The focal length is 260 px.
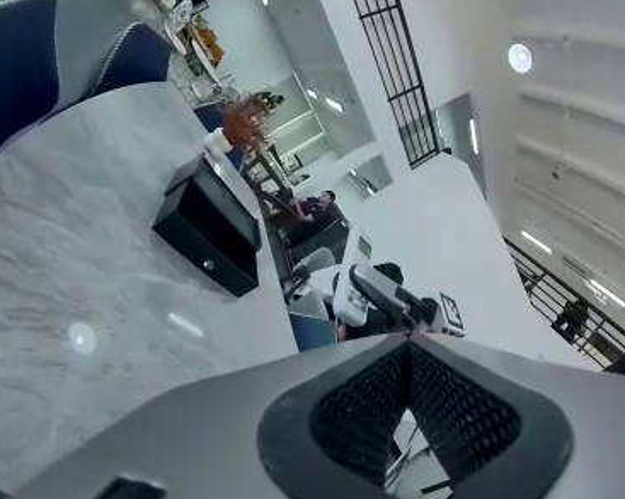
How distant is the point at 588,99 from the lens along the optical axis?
2153 mm

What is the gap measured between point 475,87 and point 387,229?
11.134 ft

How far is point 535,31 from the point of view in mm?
2285

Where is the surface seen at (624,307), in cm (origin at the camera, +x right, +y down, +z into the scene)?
(632.5, 168.1, 291.6)

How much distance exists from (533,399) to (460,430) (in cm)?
3.1

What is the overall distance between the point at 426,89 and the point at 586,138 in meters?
3.27

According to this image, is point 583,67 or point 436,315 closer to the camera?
point 436,315

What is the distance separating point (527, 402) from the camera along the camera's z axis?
0.05m

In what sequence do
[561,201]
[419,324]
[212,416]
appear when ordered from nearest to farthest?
[212,416], [419,324], [561,201]

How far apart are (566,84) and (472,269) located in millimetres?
3839

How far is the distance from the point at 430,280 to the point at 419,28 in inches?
157.63

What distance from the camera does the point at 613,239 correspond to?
2877mm

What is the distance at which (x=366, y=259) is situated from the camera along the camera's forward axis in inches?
12.82

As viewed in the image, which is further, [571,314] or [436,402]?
[571,314]

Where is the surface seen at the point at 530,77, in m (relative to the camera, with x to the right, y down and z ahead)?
(3.939, -3.279, 2.995)

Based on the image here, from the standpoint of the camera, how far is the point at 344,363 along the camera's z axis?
90 millimetres

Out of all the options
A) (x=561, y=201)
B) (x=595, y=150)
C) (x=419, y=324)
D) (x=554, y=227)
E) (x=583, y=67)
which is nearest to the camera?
(x=419, y=324)

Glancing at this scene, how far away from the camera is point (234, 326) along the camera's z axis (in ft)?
1.65

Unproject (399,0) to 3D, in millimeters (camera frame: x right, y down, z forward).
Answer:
(985, -3669, 2615)

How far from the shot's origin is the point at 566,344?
2448 millimetres

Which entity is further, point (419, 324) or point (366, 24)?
point (366, 24)

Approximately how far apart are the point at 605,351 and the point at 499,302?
2.10 meters

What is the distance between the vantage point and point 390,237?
381.7cm
